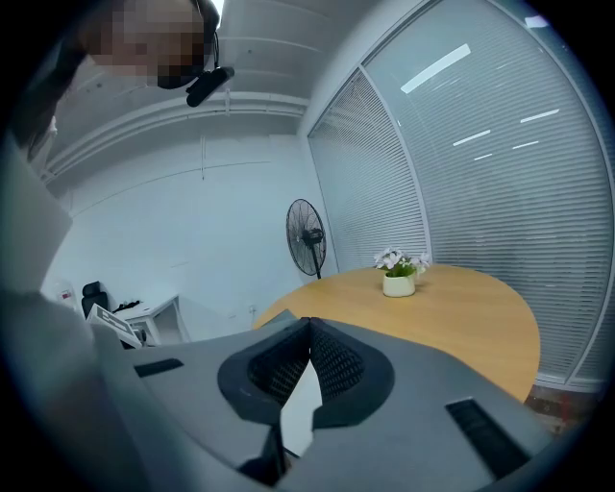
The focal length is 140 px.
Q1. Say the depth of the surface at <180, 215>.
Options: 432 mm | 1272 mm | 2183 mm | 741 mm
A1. 1272 mm

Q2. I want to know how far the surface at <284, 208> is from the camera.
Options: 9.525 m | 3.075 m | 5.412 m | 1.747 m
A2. 1.747 m

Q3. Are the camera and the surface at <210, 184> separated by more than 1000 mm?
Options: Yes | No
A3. Yes

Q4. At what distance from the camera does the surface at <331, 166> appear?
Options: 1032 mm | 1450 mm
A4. 1450 mm

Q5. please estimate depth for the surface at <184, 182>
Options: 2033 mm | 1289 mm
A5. 1289 mm

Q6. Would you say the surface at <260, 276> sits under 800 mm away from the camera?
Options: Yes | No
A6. No

